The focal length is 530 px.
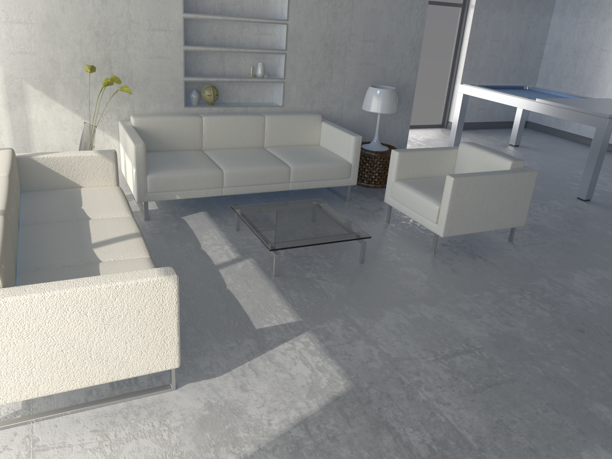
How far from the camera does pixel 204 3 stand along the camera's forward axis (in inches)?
179

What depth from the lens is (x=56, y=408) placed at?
84.6 inches

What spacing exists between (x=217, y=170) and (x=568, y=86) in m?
6.25

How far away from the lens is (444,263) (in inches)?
145

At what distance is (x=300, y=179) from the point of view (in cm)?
440

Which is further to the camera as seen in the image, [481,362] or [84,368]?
[481,362]

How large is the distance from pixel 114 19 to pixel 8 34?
2.49 feet

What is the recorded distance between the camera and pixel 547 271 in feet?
12.1

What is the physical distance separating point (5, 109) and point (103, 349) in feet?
9.41

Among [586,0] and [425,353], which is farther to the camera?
[586,0]

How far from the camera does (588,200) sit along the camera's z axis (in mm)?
5269

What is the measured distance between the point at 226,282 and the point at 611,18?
6.95 metres

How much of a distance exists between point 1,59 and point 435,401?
3.79 metres

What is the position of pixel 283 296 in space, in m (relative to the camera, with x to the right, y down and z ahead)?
(-0.13, 0.39, 3.11)

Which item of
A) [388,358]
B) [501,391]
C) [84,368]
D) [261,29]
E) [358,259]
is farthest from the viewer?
[261,29]

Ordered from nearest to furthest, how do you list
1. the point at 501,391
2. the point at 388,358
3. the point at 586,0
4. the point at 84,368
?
the point at 84,368 < the point at 501,391 < the point at 388,358 < the point at 586,0

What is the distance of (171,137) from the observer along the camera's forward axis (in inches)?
174

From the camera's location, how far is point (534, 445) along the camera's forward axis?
2157 mm

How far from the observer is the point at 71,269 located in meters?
2.45

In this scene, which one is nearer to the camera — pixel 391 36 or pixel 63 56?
pixel 63 56

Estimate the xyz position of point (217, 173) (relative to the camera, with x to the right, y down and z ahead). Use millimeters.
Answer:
(-681, -433, 4066)

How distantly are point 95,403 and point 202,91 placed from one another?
321cm

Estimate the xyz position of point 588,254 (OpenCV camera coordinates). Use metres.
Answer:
(2.15, 0.19, 4.03)
